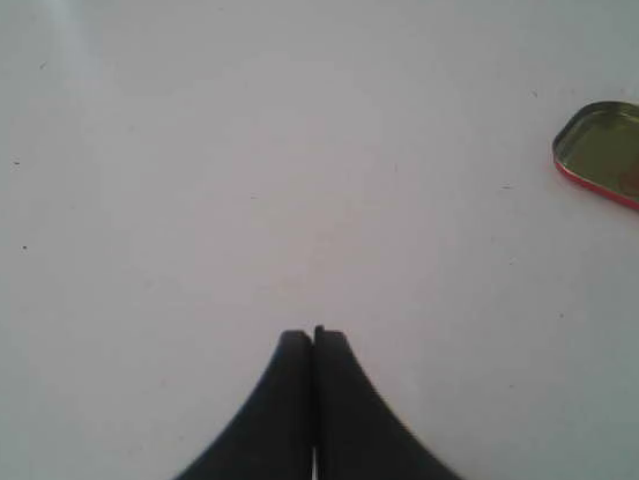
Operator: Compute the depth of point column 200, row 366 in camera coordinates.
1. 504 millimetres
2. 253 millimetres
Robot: 2
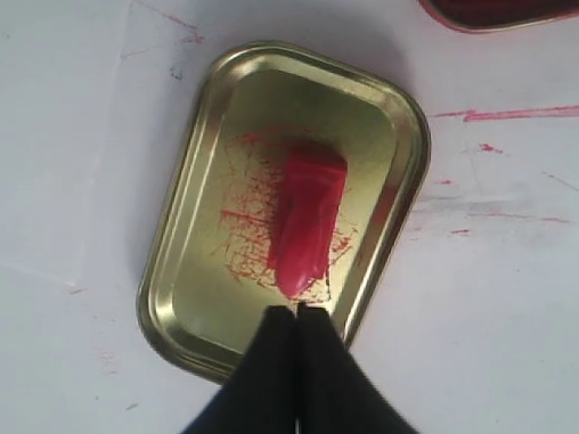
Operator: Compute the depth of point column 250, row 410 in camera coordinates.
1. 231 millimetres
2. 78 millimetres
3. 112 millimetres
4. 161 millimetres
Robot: 2
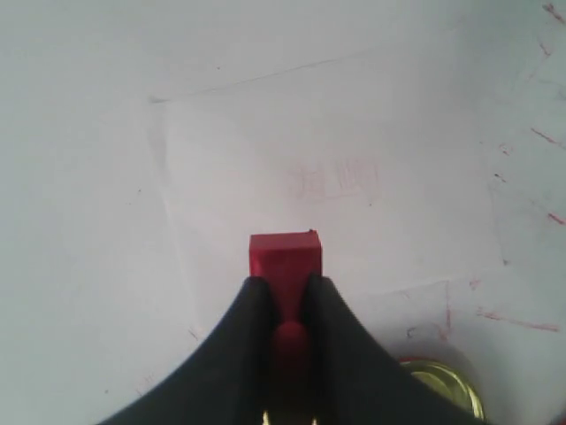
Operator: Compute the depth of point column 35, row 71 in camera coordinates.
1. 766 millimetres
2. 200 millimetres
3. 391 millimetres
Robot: 2
